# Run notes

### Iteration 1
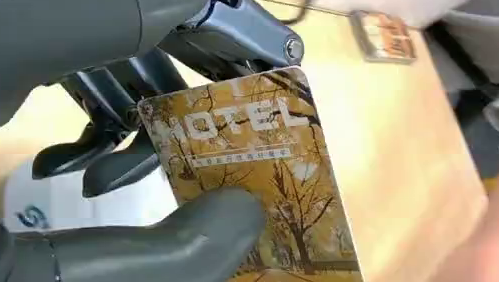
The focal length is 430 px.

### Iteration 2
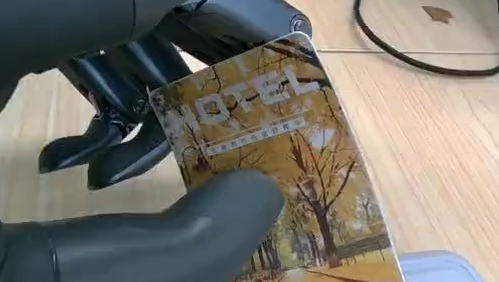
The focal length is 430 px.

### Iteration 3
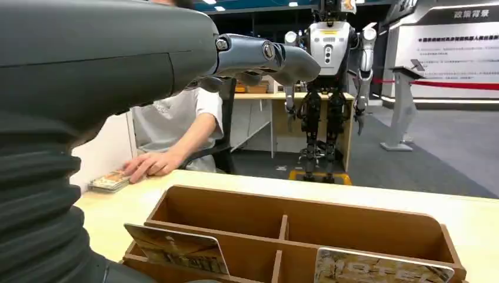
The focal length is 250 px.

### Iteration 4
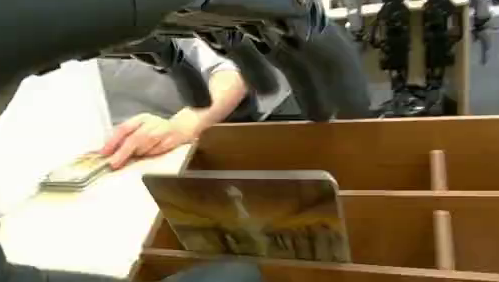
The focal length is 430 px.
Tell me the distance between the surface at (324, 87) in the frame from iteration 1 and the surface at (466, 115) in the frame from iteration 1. ~54.8cm
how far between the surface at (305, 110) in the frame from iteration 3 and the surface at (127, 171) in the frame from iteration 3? Just about 146.1cm.
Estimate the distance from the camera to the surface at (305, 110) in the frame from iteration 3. About 181.0cm from the camera.
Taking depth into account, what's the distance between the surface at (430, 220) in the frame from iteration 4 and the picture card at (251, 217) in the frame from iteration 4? Best guess: 5.4cm.
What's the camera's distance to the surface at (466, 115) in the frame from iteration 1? The camera is 81.9cm from the surface at (466, 115) in the frame from iteration 1.
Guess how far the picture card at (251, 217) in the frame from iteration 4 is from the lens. Depth: 10.9cm.
